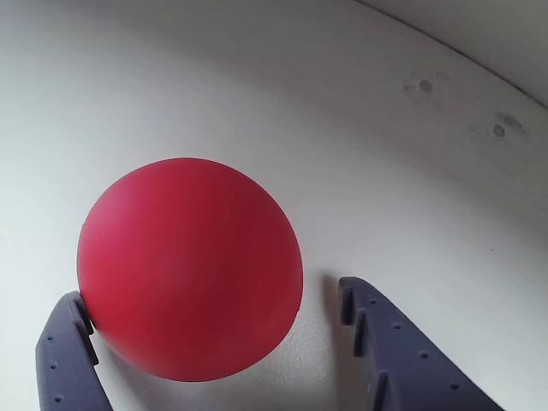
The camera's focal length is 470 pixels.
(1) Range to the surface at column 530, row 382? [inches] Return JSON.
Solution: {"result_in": 5.5}
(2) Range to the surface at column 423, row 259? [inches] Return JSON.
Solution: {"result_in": 6.0}
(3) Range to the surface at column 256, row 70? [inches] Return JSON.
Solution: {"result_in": 6.8}
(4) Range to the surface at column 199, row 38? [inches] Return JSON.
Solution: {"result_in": 7.0}
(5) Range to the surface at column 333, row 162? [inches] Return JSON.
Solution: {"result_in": 6.4}
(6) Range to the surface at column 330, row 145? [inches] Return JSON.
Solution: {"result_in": 6.4}
